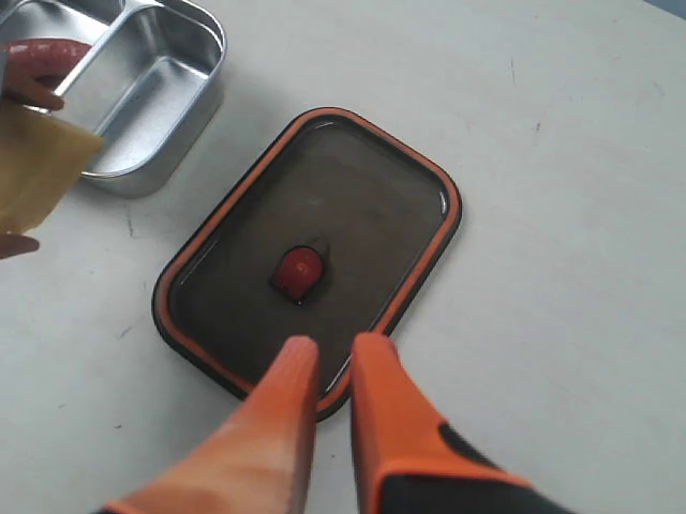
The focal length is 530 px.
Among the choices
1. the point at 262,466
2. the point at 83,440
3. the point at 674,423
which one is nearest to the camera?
the point at 262,466

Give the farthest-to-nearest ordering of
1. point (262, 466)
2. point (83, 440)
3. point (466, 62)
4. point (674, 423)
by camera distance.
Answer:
point (466, 62)
point (674, 423)
point (83, 440)
point (262, 466)

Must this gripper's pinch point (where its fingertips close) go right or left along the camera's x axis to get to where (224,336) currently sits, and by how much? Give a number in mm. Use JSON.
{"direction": "left", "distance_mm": 81}

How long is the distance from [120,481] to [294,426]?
0.314 meters

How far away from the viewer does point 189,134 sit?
0.390 metres

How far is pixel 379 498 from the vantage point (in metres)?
0.077

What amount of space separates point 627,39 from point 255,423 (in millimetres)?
535

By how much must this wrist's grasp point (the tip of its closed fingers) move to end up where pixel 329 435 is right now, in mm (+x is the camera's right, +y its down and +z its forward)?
(-8, 102, 233)

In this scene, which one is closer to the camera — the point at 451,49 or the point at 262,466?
the point at 262,466

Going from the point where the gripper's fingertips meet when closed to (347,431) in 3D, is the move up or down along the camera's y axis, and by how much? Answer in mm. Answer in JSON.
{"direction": "down", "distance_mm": 100}

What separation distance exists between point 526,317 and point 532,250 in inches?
2.12

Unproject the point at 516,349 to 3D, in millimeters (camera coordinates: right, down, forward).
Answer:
(126, 83, 383)

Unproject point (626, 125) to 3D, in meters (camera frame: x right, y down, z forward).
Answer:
(0.243, -0.093, 0.456)

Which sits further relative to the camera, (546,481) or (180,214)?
(180,214)

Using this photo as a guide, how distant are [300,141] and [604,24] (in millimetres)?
309

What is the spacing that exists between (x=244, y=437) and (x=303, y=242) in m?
0.321

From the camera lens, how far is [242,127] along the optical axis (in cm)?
42.6

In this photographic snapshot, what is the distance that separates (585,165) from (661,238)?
0.081m

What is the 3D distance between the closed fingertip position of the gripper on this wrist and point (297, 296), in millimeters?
255

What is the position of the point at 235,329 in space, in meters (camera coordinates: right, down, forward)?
(-0.074, 0.066, 0.369)

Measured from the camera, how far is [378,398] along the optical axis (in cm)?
8.9

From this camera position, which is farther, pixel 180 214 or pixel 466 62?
pixel 466 62

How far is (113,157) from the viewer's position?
1.349ft

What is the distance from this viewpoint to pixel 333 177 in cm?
41.6

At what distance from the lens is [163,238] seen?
0.391 metres

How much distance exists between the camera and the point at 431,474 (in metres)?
0.068

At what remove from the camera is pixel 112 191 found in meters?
0.380
